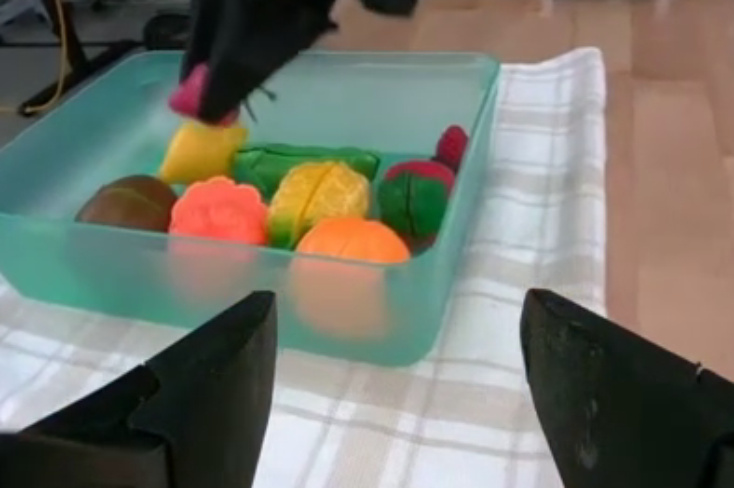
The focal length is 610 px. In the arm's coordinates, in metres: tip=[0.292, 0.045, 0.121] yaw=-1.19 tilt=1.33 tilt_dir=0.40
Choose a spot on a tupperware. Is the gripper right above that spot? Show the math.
Tupperware: at (101, 248)
Going straight down, the gripper lands: below the picture
Gap right in the picture ≈ -0.128 m
Gap up in the picture ≈ 0.133 m
Picture right, in the arm's axes = (cos(yaw), sin(yaw)) = (cos(-1.19), sin(-1.19)) = (0.372, -0.928)
Picture up, in the arm's axes = (-sin(yaw), cos(yaw)) = (0.928, 0.372)
Move = gap right · picture right + gap up · picture up = -0.128 · (0.372, -0.928) + 0.133 · (0.928, 0.372) = (0.076, 0.168) m
New position = tip + move = (0.292, 0.045) + (0.076, 0.168) = (0.368, 0.213) m
Length of the move = √(0.076² + 0.168²) = 0.184 m
Lined up (within 0.02 m)? 0.184 ≥ 0.02, so no
